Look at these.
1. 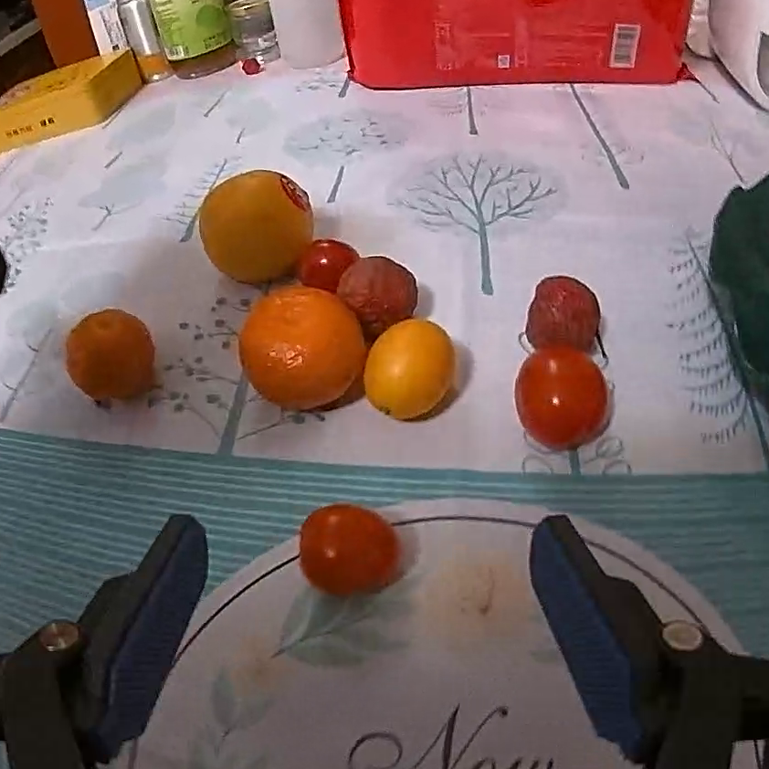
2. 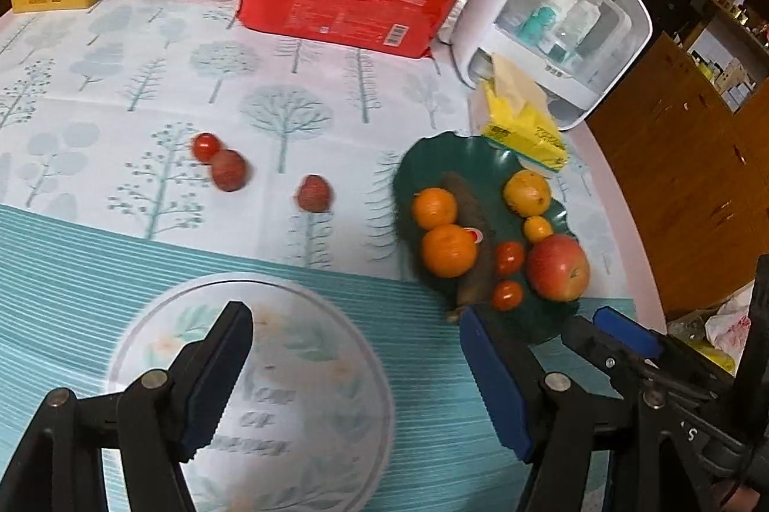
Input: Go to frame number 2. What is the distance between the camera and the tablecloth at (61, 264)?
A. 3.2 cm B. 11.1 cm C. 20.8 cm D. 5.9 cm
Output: C
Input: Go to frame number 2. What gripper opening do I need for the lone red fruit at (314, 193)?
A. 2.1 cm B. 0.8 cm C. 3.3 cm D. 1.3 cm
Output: C
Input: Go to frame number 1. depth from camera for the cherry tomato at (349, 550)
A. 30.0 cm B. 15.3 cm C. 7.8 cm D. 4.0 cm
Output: B
